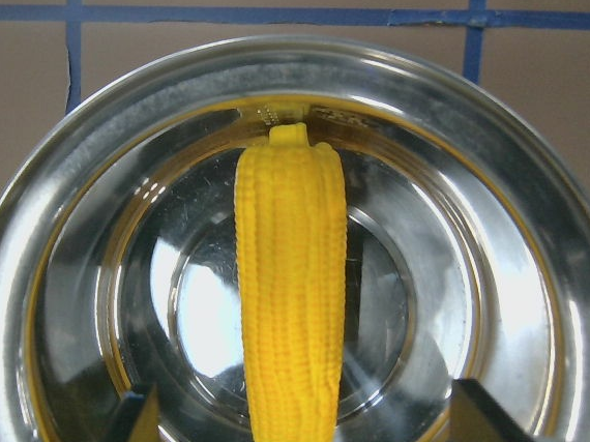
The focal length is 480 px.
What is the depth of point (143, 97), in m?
0.17
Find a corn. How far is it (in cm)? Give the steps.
Position in the image: (289, 181)
Edge pixels: (240, 295), (344, 295)
Apparent span = 344 - 240 = 104 px
Actual span ≈ 4.6 cm
Distance = focal length * actual span / apparent span = 480 * 4.6 / 104 = 21.2 cm
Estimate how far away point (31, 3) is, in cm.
29.7
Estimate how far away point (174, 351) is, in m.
0.27
